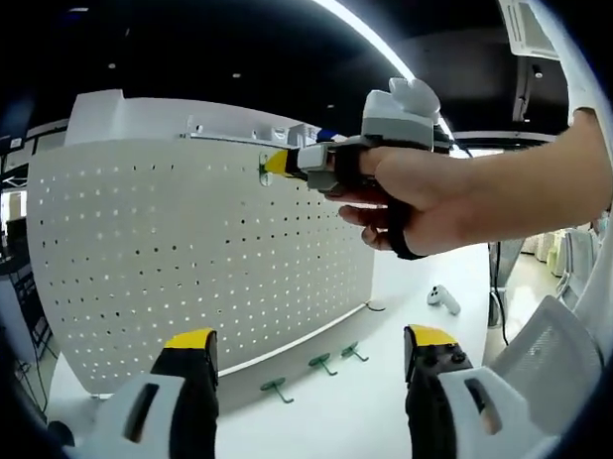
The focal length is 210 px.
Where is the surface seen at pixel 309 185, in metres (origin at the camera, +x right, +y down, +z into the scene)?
(0.003, -0.044, 0.207)

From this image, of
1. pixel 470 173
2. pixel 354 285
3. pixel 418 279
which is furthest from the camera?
pixel 418 279

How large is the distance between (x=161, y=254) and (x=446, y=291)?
2.133 ft

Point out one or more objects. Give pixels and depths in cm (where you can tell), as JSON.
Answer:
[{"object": "board", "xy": [187, 259], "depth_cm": 24.4}, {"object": "small pale plate", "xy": [263, 174]}, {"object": "worktop", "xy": [356, 416]}]

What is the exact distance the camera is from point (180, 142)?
0.219 meters

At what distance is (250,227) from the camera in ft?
0.998

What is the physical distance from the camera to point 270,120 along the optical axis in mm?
2922

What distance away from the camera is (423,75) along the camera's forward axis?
2045 millimetres

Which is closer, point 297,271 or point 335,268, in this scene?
point 297,271

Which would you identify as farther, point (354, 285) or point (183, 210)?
point (354, 285)

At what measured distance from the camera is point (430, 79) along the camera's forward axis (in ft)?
6.827

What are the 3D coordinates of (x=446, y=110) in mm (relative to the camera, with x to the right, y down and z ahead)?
(2632, -2262, 2820)

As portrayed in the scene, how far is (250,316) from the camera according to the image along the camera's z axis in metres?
0.316

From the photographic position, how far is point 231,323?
0.291 m

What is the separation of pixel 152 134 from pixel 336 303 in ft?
9.150

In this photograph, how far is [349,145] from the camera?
0.163 metres

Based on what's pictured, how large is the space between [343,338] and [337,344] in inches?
0.96

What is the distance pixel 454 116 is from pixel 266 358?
4.706m
